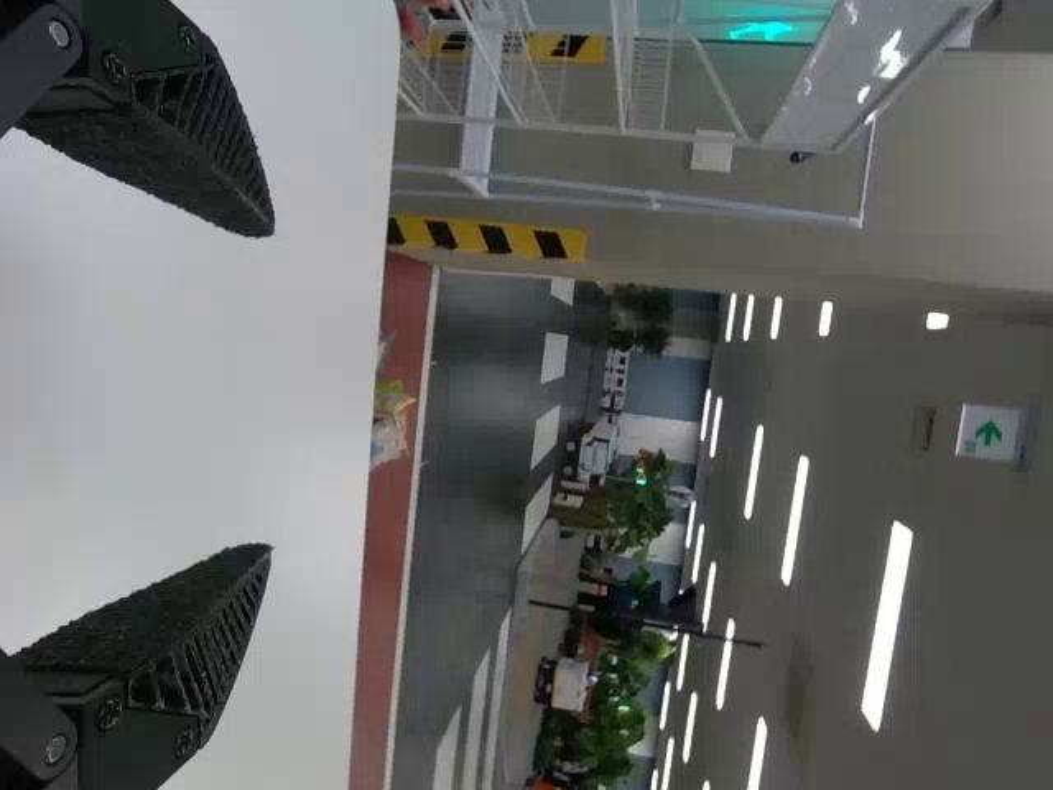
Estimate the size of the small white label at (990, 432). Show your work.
Physical size ~ 25.1 cm
Edge pixels: (958, 429), (1018, 436)
Apparent size = sqrt((1018 - 958)**2 + (436 - 429)**2) = 60 px
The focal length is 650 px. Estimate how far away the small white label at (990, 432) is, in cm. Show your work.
Distance from the camera = focal length * physical size / apparent size = 650 * 25.1 / 60 = 271.9 cm
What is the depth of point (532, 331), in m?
5.95
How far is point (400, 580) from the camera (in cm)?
323.4
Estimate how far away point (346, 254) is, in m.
0.49
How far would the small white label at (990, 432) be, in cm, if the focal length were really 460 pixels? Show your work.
Distance from the camera = focal length * physical size / apparent size = 460 * 25.1 / 60 = 192.4 cm
